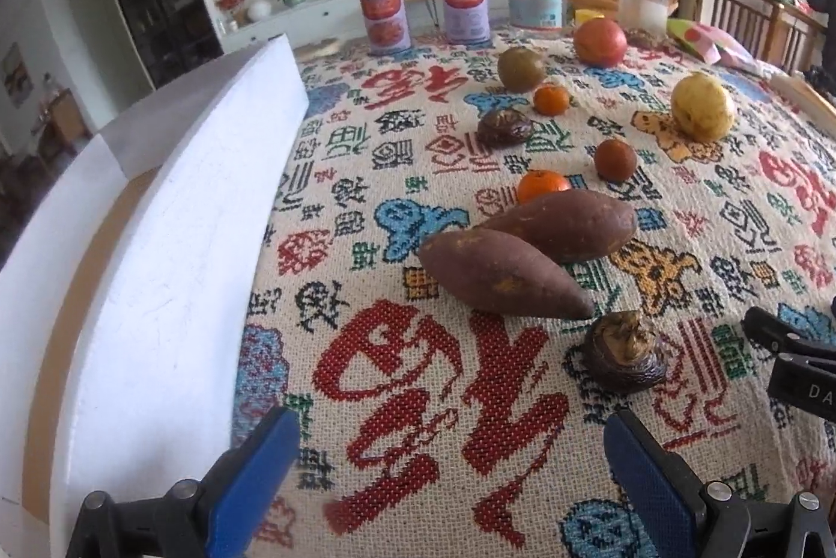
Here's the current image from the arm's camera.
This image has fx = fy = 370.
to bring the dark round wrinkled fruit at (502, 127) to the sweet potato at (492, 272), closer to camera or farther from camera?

closer

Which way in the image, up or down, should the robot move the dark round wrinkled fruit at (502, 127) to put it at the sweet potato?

down

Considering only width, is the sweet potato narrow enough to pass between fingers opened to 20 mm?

no

